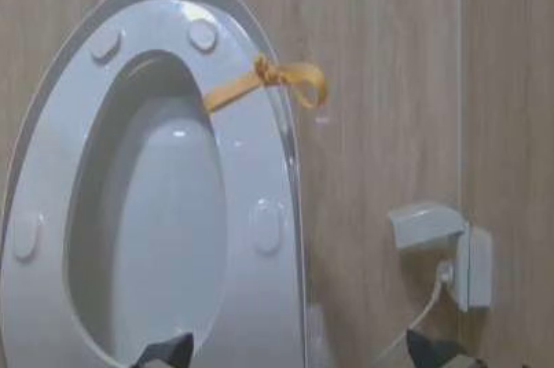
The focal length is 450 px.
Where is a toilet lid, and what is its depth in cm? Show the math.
Position in the image: (150, 217)
Edge pixels: (6, 207), (296, 189)
Size in pixels = sqrt((296 - 6)**2 + (207 - 189)**2) = 291 px
True size ~ 34.1 cm
Distance from the camera = focal length * true size / size in pixels = 450 * 34.1 / 291 = 52.7 cm
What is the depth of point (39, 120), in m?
0.517
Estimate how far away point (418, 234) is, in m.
0.682
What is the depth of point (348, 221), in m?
0.812
